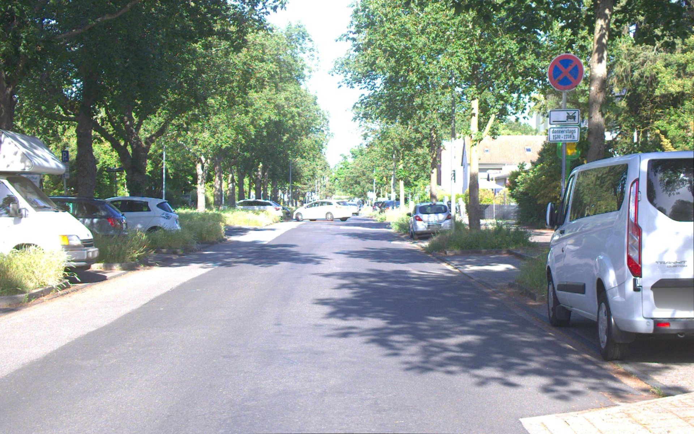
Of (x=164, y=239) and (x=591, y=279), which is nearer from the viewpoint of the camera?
(x=591, y=279)

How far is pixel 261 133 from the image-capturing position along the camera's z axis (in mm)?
72958

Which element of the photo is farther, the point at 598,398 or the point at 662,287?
the point at 662,287

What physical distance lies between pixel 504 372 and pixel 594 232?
2276 mm

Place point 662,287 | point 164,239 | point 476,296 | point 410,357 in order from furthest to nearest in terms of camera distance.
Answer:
point 164,239, point 476,296, point 410,357, point 662,287

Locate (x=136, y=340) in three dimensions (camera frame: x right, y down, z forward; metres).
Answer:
(-2.29, 1.39, 13.64)

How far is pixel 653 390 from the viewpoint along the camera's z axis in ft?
35.0

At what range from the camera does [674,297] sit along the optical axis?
11.0 metres

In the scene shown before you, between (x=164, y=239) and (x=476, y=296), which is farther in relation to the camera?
(x=164, y=239)

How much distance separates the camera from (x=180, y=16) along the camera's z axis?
28268mm

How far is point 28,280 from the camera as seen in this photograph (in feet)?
60.2

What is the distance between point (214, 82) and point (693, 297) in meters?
32.6

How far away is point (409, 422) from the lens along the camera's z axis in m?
8.68

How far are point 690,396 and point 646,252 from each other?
1.49 metres

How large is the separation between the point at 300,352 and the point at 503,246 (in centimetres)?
2353

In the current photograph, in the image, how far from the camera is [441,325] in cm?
1567

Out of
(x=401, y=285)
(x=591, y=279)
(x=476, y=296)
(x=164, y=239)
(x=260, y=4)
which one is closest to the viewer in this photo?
(x=591, y=279)

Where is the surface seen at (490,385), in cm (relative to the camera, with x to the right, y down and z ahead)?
(122, 144, 1038)

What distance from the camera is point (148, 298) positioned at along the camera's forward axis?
1907 cm

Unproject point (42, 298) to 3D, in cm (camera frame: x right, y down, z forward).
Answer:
(-444, 126, 1817)

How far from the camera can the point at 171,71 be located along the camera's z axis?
35475 millimetres

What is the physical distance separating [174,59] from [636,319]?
21734 mm

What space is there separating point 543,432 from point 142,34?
24.2 m
